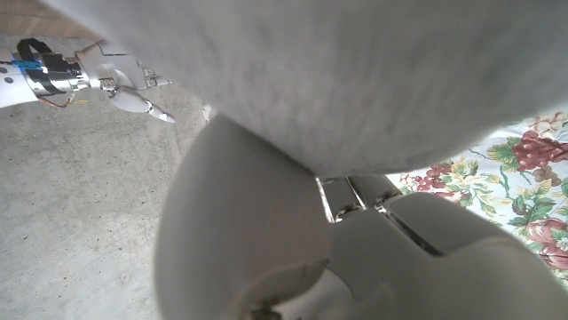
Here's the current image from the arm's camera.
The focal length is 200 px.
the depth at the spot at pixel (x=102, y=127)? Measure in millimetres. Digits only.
767
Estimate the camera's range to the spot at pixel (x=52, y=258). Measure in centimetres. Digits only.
71.2
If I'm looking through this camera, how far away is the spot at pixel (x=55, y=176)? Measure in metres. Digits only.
0.685
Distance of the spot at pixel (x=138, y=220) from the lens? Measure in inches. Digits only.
35.1
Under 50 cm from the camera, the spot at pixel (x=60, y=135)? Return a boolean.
false
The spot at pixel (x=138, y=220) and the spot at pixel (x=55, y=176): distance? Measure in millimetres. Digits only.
310
